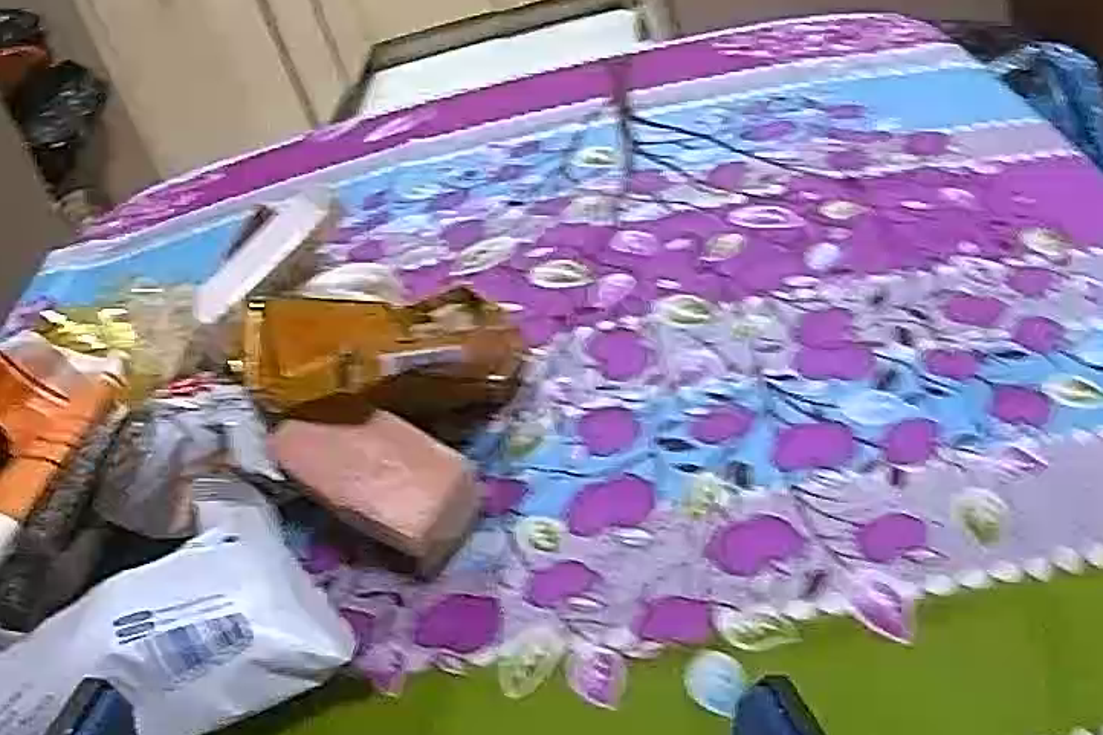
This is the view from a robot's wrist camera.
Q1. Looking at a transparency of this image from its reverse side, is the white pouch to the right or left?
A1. Right.

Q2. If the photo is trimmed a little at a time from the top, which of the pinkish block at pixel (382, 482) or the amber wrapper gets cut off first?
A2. The amber wrapper.

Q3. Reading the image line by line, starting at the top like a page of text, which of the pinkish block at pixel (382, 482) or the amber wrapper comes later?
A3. The pinkish block.

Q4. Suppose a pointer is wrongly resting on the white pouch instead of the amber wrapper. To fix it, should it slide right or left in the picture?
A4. Right.

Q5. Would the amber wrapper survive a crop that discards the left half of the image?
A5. No.

